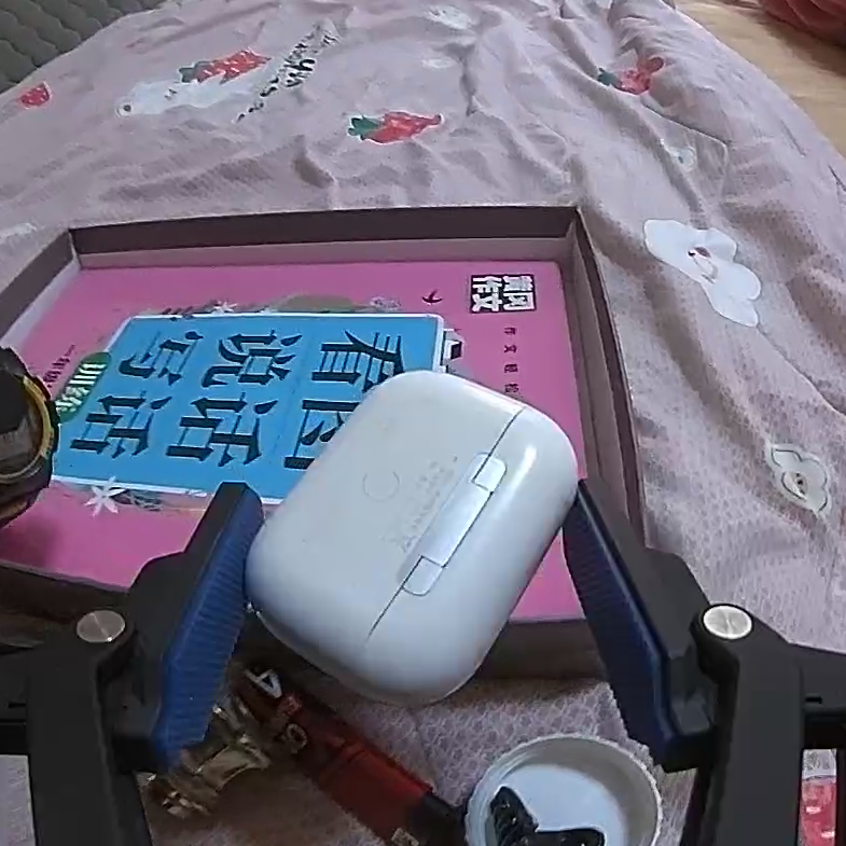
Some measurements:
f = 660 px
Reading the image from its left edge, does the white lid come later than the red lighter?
yes
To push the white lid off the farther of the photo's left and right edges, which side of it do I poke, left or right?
right
